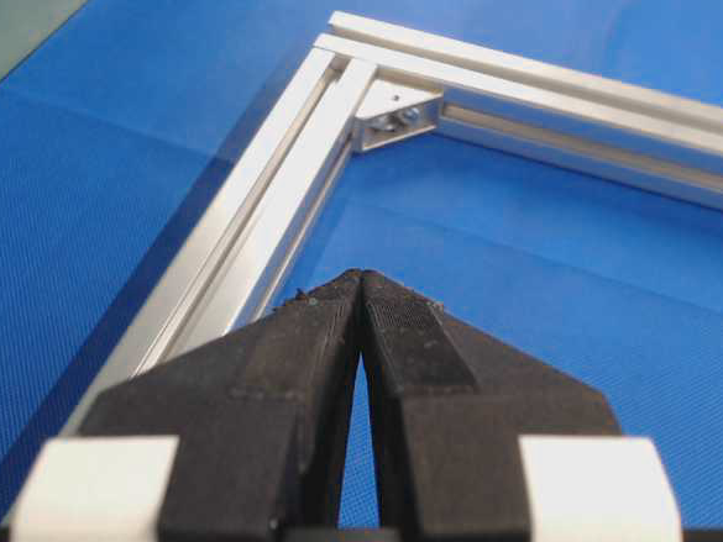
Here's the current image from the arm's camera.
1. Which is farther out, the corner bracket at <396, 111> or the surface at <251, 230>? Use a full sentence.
Of the corner bracket at <396, 111> and the surface at <251, 230>, the one with the larger depth is the corner bracket at <396, 111>.
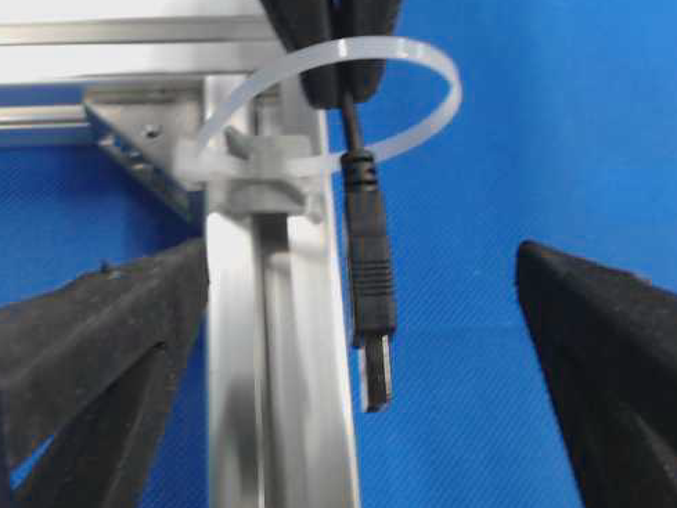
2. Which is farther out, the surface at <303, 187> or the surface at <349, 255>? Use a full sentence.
Of the surface at <303, 187> and the surface at <349, 255>, the one with the larger depth is the surface at <303, 187>.
